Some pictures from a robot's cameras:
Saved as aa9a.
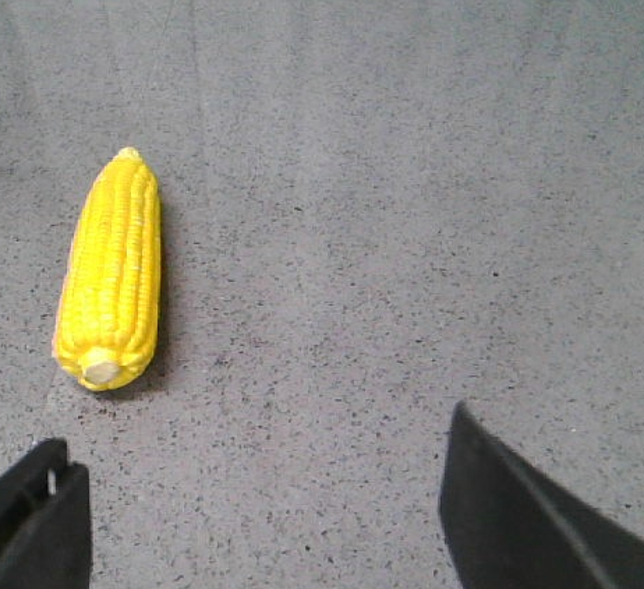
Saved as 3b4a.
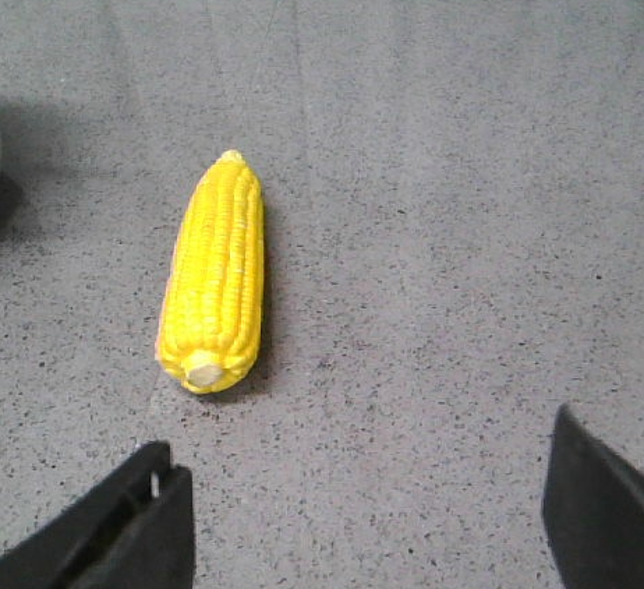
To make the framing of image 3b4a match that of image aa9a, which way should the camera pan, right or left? Right.
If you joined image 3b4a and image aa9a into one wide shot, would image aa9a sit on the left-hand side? No.
